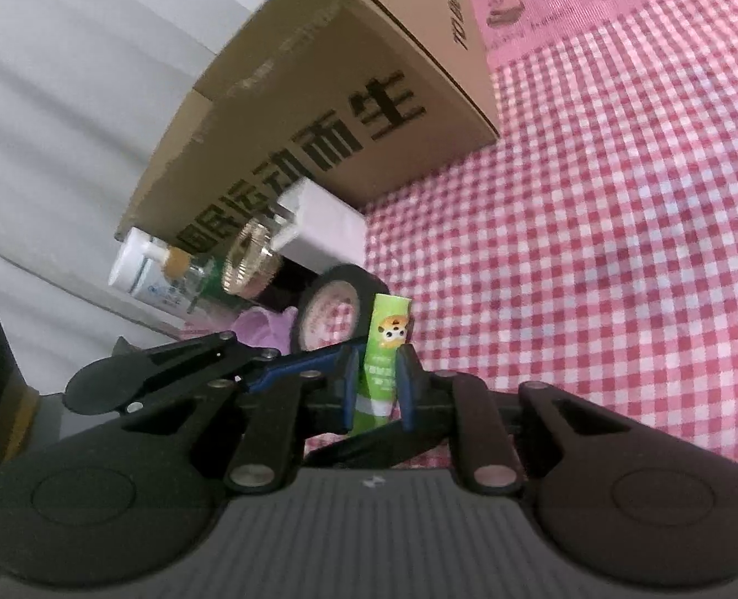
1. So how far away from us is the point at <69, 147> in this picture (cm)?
Its depth is about 87 centimeters.
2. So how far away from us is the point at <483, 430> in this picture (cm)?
Its depth is about 7 centimeters.
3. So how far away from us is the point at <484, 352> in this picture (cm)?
Its depth is about 16 centimeters.
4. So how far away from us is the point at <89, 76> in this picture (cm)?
Its depth is about 89 centimeters.
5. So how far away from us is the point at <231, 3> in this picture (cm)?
Its depth is about 109 centimeters.
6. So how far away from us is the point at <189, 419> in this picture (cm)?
Its depth is about 7 centimeters.
